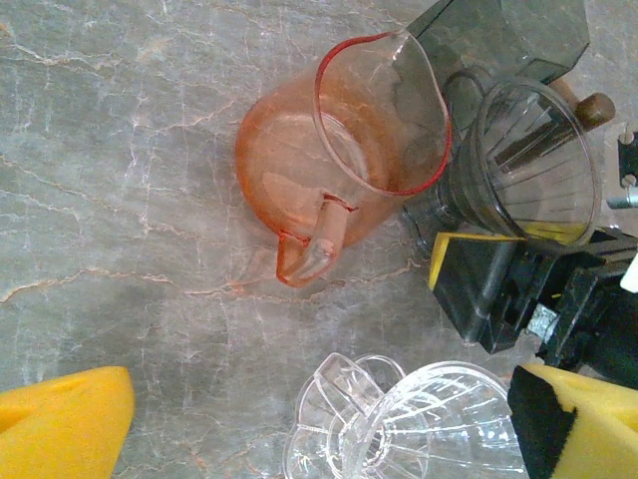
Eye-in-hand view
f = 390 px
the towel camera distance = Not in the image.
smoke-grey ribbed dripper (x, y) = [533, 165]
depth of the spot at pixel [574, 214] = 24.0 centimeters.
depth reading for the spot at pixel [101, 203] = 20.0 centimeters.
